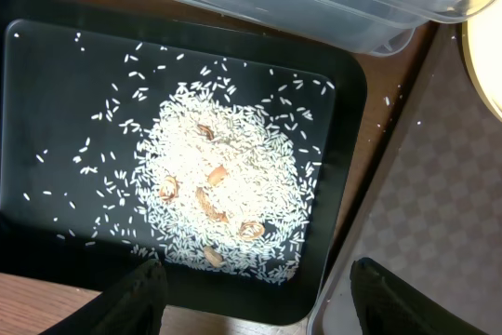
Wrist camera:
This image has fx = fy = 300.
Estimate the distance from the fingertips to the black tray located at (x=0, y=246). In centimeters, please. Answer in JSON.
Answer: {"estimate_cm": 24.9}
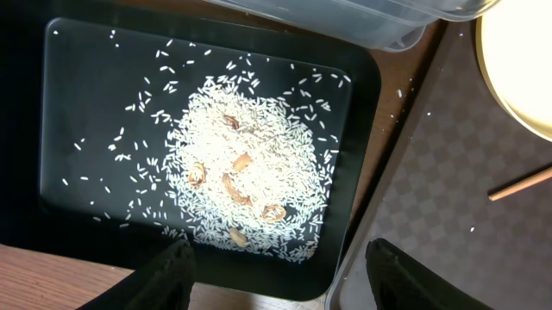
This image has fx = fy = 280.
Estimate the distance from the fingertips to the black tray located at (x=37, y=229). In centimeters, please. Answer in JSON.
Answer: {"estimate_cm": 24.9}
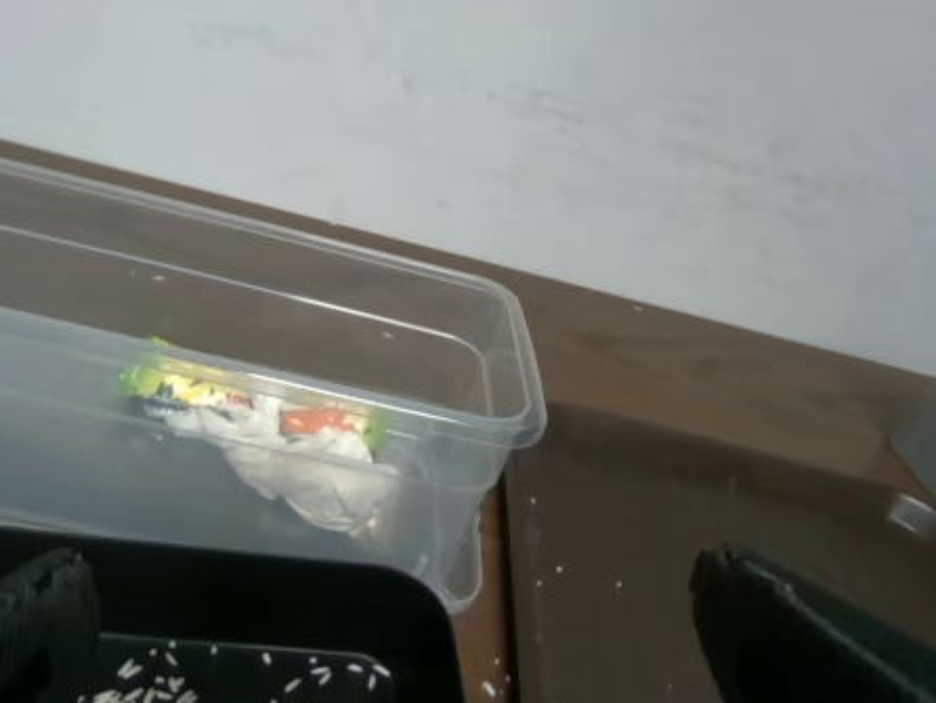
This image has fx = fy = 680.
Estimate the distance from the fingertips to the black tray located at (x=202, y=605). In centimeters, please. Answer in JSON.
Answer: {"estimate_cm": 17.5}
